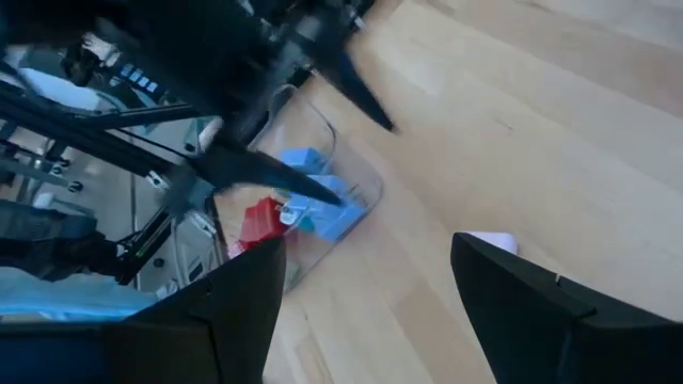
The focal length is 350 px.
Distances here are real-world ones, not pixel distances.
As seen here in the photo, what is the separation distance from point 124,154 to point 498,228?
56.5cm

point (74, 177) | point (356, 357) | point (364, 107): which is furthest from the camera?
point (74, 177)

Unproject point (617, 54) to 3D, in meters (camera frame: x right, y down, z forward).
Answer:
(0.248, -0.121, 0.307)

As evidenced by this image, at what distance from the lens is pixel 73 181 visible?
15.131ft

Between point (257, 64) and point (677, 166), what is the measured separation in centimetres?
30.6

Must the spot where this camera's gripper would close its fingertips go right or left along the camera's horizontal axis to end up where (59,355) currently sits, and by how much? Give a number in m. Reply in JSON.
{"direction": "left", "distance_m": 0.039}

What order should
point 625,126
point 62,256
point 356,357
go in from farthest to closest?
point 62,256
point 356,357
point 625,126

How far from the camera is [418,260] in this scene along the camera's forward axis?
0.349m

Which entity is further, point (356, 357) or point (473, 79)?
point (473, 79)

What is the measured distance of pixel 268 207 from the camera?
1.503 feet

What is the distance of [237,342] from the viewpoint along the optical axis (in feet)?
0.227

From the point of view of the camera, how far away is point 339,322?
0.377 metres

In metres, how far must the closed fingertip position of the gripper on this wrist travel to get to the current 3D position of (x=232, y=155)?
0.127

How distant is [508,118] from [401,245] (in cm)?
16.9

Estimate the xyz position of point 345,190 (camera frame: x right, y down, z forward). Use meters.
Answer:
(0.006, 0.000, 0.412)

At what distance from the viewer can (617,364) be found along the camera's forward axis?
51 mm

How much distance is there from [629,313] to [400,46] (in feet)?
1.603

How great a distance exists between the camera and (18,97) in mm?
459

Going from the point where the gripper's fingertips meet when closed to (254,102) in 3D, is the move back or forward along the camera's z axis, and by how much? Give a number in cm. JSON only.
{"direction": "forward", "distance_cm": 10.1}

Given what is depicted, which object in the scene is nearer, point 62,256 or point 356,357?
point 356,357

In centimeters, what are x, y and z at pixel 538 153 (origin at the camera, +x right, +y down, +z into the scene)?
(18.3, -3.4, 31.8)

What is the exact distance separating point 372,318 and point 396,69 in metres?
0.326

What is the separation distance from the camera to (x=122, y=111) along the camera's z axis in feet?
1.731

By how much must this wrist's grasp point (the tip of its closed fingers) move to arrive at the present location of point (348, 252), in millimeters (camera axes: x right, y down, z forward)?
(-1, 54, 298)

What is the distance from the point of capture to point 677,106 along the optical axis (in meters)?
0.267

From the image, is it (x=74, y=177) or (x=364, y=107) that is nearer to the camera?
(x=364, y=107)

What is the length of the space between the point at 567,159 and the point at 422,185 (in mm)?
137
